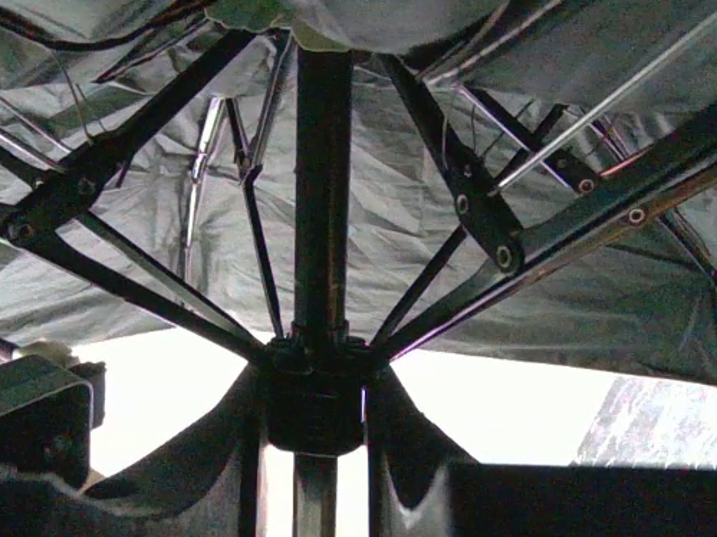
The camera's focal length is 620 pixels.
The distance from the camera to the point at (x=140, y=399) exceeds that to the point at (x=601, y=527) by 661 millimetres.
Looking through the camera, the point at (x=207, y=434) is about 89 millimetres away.
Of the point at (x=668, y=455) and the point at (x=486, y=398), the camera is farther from the point at (x=486, y=398).
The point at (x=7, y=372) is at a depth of 179 millimetres.
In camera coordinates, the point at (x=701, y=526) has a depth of 32 millimetres.
